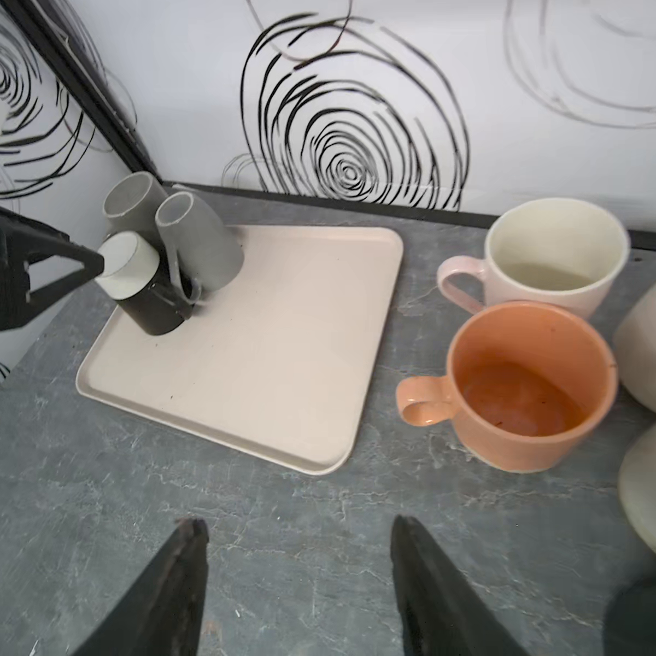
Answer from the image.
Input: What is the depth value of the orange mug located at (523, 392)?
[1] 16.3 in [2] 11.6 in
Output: 2
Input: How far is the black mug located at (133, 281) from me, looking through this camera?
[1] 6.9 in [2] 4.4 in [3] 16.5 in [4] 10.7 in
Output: 3
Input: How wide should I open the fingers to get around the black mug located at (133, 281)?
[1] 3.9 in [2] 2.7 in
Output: 2
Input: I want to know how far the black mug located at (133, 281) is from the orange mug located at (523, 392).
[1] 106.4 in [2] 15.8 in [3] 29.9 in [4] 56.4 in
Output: 2
